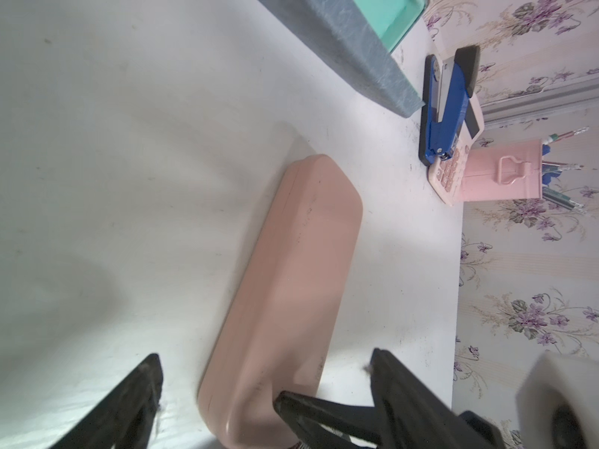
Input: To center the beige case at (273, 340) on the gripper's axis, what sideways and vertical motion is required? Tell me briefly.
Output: Go 1 millimetre to the right and 29 millimetres down.
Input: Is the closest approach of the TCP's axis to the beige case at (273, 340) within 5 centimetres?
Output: Yep
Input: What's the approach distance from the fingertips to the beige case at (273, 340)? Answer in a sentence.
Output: Projected onto the approach axis, the distance from the fingertips to the beige case at (273, 340) comes to 33 millimetres.
